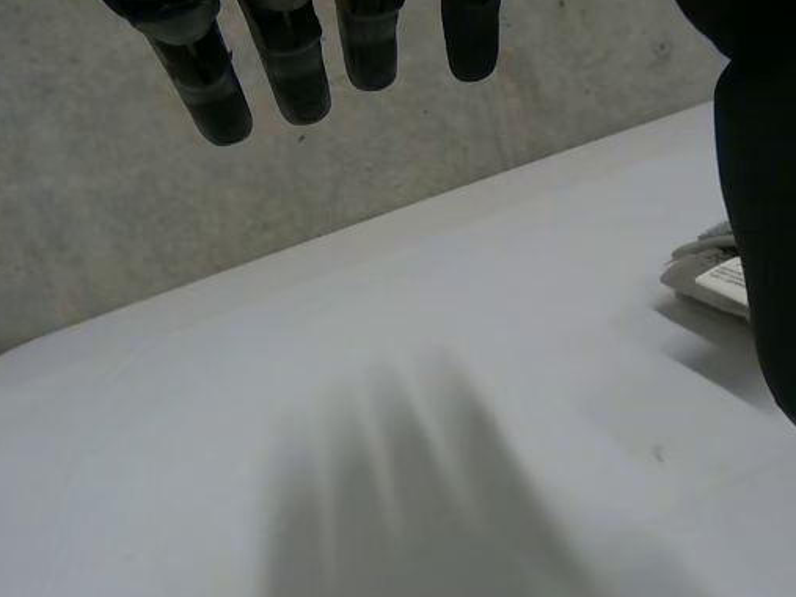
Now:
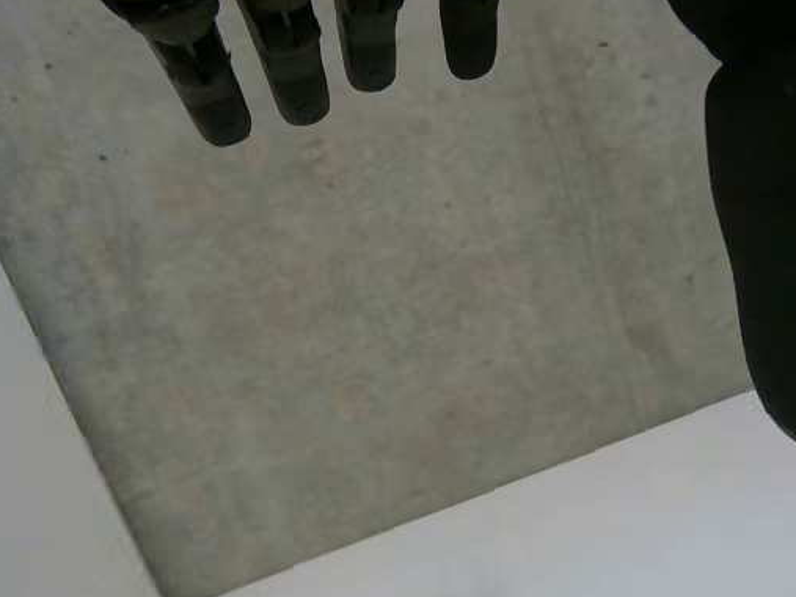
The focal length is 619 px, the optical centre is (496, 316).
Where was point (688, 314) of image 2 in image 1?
[558, 44]
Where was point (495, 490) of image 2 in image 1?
[354, 226]
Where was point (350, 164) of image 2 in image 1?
out of view
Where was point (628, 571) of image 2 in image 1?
[488, 257]
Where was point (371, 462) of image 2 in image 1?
[211, 189]
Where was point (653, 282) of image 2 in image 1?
[524, 2]
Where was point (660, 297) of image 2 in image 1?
[530, 21]
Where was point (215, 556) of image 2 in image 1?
[28, 294]
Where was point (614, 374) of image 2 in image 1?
[481, 105]
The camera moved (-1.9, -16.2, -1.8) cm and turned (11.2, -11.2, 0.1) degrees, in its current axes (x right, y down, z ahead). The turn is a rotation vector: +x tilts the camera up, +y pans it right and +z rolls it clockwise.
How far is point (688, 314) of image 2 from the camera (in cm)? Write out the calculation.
Match in image 1: (558, 44)
Lens distortion: small
Without the rotation = (558, 44) rotated by (-11.2, 11.2, -0.1) degrees = (676, 171)
Parallax in y = 171 - 314 = -143 px
Pixels from centre = 171 - 316 = -145 px
Depth = (focal length * move down - pixels from centre * move ahead) / parallax = (619 * (-16.2) - (-145) * (-1.8)) / (-143) = (-10027.8 - 261) / (-143) = -10288.8 / (-143) = 71.9 cm
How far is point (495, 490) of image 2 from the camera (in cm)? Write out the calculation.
Match in image 1: (354, 226)
Lens distortion: small
Without the rotation = (354, 226) rotated by (-11.2, 11.2, -0.1) degrees = (478, 349)
Parallax in y = 349 - 490 = -141 px
Pixels from centre = 349 - 316 = 33 px
Depth = (focal length * move down - pixels from centre * move ahead) / parallax = (619 * (-16.2) - 33 * (-1.8)) / (-141) = (-10027.8 - (-59.4)) / (-141) = -9968.4 / (-141) = 70.7 cm
